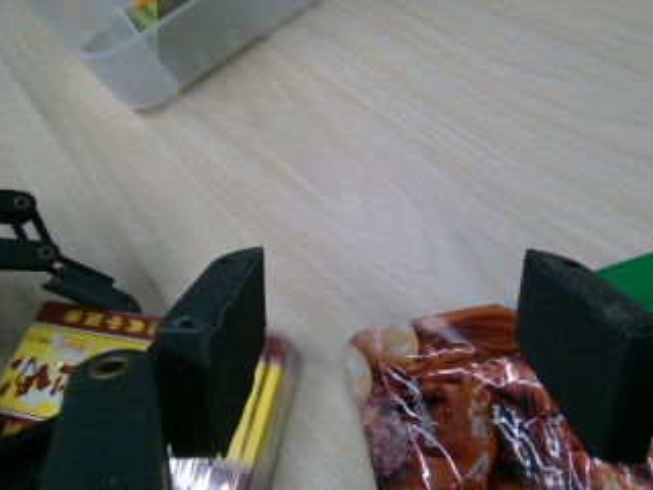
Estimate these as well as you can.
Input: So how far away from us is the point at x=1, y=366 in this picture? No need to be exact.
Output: Close to 23 cm.
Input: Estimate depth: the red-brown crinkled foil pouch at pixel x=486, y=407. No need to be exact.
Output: It's 16 cm away.
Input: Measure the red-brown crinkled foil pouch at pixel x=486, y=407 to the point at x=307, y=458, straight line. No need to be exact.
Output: They're about 7 cm apart.
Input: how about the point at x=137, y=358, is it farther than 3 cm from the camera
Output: Yes
